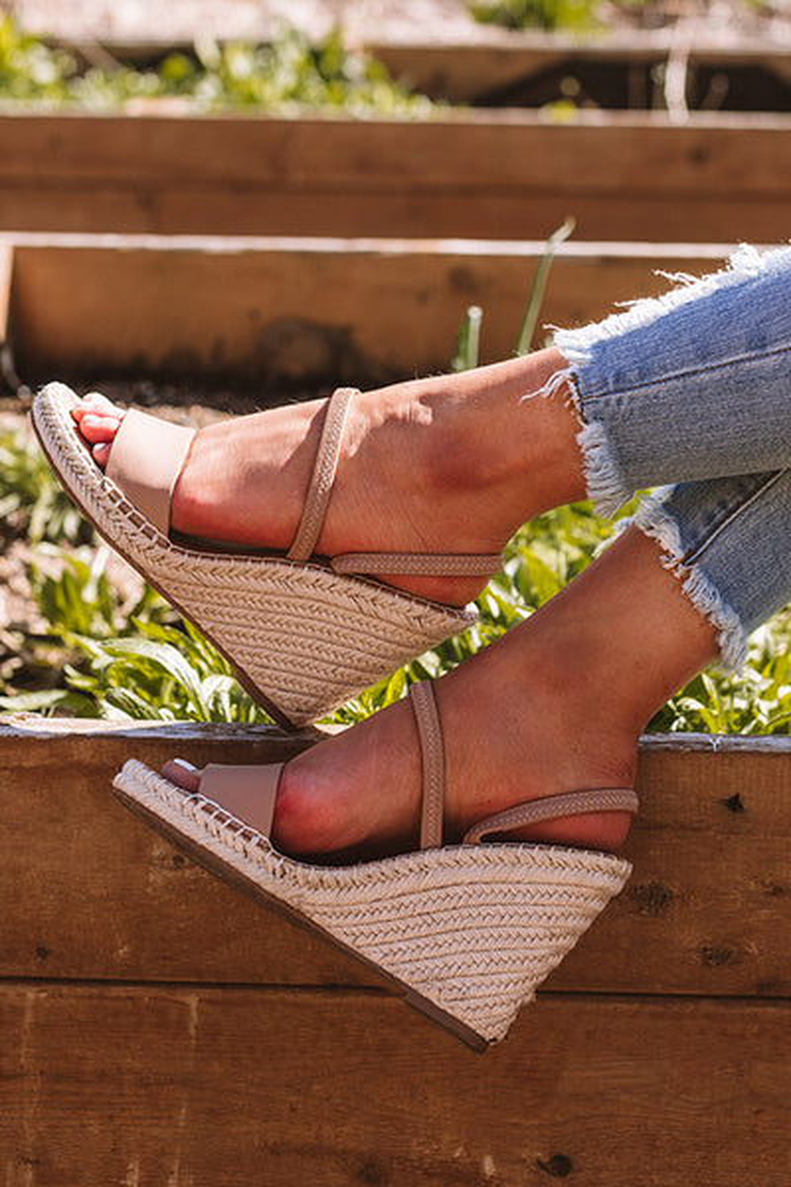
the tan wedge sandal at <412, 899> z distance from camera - 91.7 centimetres
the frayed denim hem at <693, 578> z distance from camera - 92.4 centimetres
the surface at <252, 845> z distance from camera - 91.1 centimetres
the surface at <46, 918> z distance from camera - 98.5 centimetres
